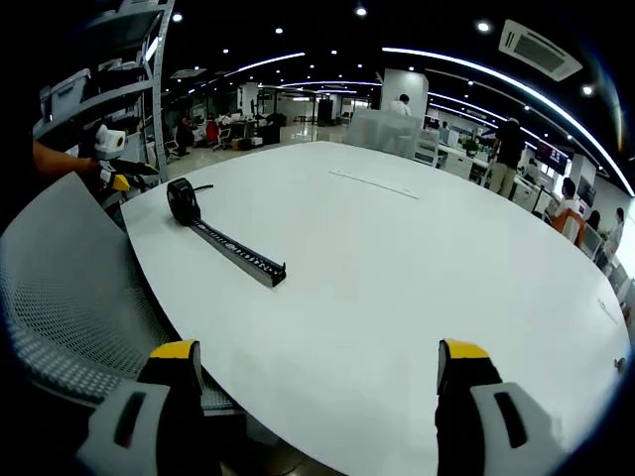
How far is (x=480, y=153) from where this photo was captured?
2.804 m

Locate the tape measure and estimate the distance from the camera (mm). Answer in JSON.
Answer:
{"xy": [184, 200], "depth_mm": 324}

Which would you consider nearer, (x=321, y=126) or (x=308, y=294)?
(x=308, y=294)

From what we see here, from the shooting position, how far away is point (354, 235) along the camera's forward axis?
35.4cm

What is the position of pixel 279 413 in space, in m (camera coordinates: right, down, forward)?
(-0.036, 0.141, 0.131)

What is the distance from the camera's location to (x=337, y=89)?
5361 mm

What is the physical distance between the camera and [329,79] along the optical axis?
209.90 inches

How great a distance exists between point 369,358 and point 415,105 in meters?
6.464

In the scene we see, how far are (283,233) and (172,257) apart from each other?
0.635 ft

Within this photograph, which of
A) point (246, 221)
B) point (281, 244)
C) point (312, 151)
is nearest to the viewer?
point (281, 244)

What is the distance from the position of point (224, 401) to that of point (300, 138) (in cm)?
551.7

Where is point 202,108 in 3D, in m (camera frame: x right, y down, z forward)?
(-3.728, -4.288, 4.755)

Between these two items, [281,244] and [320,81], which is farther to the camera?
[320,81]

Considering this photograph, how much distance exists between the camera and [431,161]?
2.492 m

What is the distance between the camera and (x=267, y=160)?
2.453ft

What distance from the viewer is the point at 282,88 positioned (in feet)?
16.553

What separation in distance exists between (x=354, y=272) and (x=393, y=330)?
0.099 m

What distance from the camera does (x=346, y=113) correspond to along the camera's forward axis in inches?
216.41
